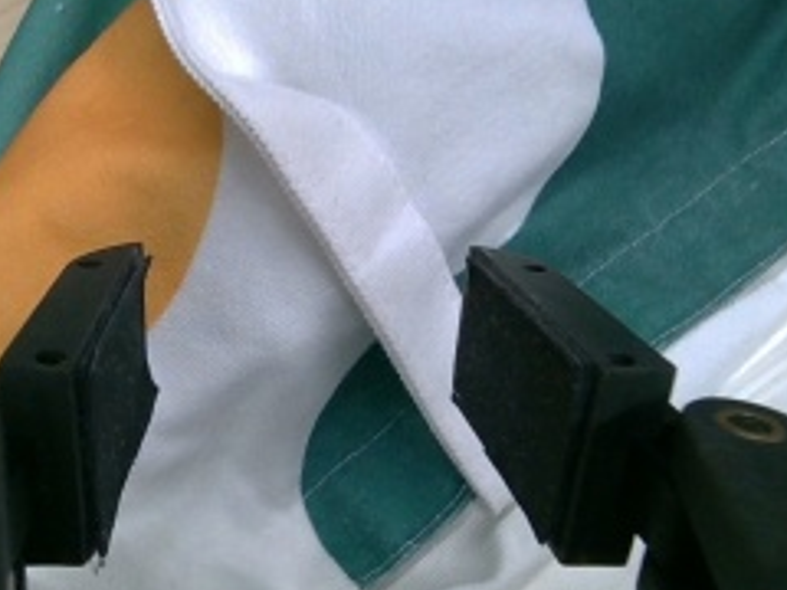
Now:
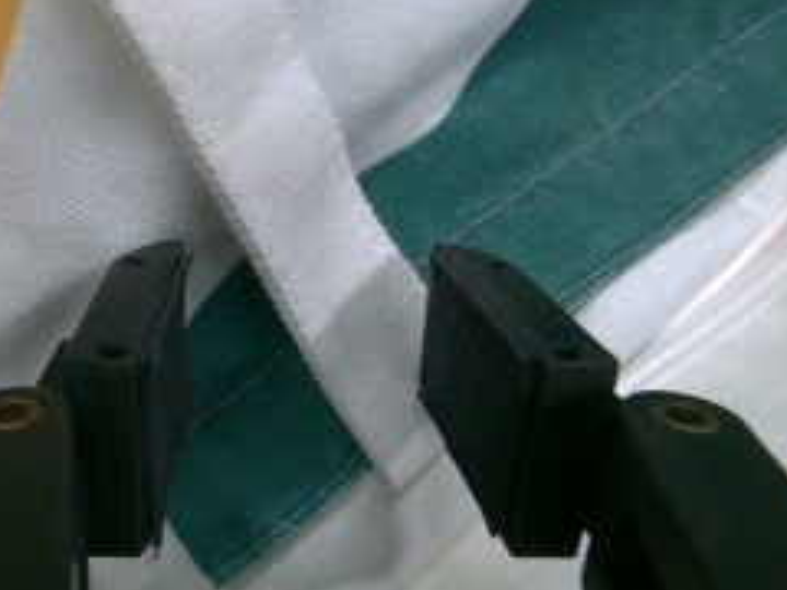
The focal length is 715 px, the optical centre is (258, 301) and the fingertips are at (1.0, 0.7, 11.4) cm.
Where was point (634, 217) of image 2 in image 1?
[680, 298]
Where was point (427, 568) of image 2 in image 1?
[527, 577]
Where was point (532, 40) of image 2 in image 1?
[585, 167]
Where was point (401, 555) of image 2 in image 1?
[501, 566]
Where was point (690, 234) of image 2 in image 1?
[732, 309]
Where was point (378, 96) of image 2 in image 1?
[467, 223]
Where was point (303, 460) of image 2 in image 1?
[422, 493]
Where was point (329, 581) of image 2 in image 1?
[446, 585]
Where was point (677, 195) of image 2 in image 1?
[718, 277]
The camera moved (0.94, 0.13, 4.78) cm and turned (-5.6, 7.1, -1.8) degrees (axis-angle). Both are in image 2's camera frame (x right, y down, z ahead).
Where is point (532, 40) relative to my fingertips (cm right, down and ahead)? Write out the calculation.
In image 1: (585, 167)
Lens distortion: small
With the camera's turn undone = (585, 167) rotated by (5.6, -7.1, 1.8) degrees = (494, 110)
Parallax in y = 110 - 40 = 70 px
Pixels from centre = 110 - 301 = -191 px
Depth = (focal length × move down - pixels from centre × move ahead) / parallax = (715 × 0.13 - (-191) × 4.78) / 70 = (92.95 - (-912.98)) / 70 = 1005.93 / 70 = 14.4 cm
Right of the camera = (x - centre x) × depth / focal length = (532 - 258) × 14.4 / 715 = 5.5 cm
Down from the camera = (y - centre y) × depth / focal length = (40 - 301) × 14.4 / 715 = -5.3 cm
Offset = (right, down, depth) - fingertips = (5.5, -5.3, 14.4) - (1.0, 0.7, 11.4) = (4.5, -6.0, 3.0) cm
Between the fingers? no
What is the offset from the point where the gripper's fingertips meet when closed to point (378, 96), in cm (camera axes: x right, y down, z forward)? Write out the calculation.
In image 1: (467, 223)
Lens distortion: small
With the camera's turn undone = (467, 223) rotated by (5.6, -7.1, 1.8) degrees = (379, 160)
Parallax in y = 160 - 96 = 64 px
Pixels from centre = 160 - 301 = -141 px
Depth = (focal length × move down - pixels from centre × move ahead) / parallax = (715 × 0.13 - (-141) × 4.78) / 64 = (92.95 - (-673.98)) / 64 = 766.93 / 64 = 12.0 cm
Right of the camera = (x - centre x) × depth / focal length = (378 - 258) × 12.0 / 715 = 2.0 cm
Down from the camera = (y - centre y) × depth / focal length = (96 - 301) × 12.0 / 715 = -3.4 cm
Offset = (right, down, depth) - fingertips = (2.0, -3.4, 12.0) - (1.0, 0.7, 11.4) = (1.0, -4.1, 0.6) cm
Between the fingers? no
